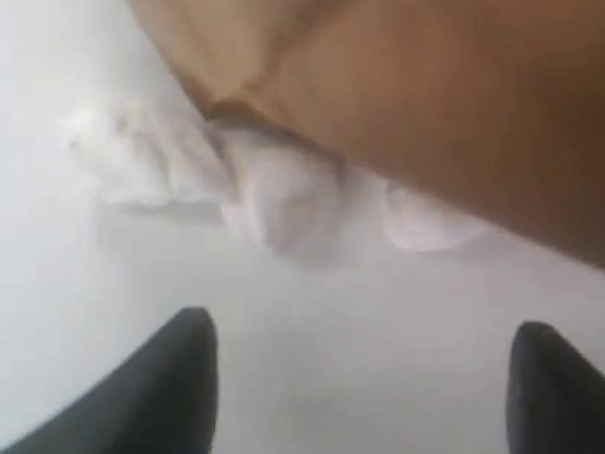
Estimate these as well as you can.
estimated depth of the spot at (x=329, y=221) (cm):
14.8
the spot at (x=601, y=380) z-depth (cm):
9.7
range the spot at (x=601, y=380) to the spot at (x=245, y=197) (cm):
7.4
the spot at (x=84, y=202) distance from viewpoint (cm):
14.1
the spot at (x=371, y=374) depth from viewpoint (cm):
15.6
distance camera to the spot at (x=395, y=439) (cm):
15.9
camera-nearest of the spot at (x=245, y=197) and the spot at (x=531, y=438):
spot at (x=531, y=438)
